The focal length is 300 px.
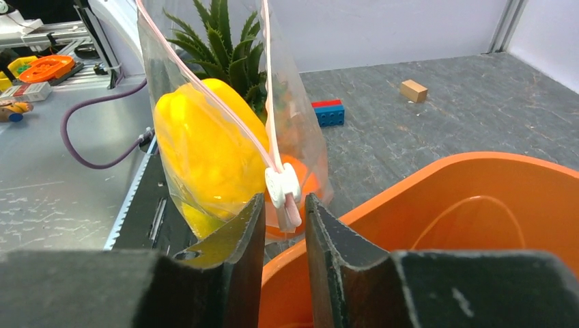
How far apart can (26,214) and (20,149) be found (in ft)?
0.674

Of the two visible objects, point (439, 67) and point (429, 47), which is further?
point (429, 47)

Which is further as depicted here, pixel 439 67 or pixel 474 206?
pixel 439 67

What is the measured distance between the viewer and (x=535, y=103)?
560 millimetres

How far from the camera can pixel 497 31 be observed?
30.29 inches

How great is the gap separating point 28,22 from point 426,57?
4.294 ft

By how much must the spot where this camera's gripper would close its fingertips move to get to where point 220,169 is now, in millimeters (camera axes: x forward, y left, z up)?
(39, 41, 14)

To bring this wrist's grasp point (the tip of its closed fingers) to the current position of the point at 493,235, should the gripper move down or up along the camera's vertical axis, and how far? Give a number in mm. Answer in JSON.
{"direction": "down", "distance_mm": 45}

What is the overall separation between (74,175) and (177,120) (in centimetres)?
43.1

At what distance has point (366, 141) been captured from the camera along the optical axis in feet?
1.674

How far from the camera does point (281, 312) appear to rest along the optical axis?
18.9cm

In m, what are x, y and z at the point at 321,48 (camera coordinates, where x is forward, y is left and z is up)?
(0.778, -0.088, 0.308)

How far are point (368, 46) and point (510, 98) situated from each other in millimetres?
356

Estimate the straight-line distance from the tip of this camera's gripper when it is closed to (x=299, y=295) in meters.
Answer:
0.084

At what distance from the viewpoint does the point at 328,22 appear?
734 mm

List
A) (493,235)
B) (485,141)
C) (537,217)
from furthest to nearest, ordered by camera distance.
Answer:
(485,141), (493,235), (537,217)

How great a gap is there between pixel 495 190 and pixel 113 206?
1.548ft

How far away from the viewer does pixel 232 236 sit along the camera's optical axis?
8.9 centimetres

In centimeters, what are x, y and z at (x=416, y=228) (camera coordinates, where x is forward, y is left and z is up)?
(24.4, -10.7, -5.3)

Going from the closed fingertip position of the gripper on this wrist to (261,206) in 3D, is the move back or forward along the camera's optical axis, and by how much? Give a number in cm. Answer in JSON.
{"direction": "back", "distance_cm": 2.5}

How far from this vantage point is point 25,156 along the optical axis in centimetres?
54.5

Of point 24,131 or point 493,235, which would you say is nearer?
point 493,235

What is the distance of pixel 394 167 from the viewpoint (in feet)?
1.502

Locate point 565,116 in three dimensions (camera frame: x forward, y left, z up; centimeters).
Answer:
(52.2, -49.5, 8.6)

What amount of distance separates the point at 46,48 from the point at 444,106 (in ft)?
4.139

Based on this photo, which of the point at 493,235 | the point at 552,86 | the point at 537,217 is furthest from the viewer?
the point at 552,86

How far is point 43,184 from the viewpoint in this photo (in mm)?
481
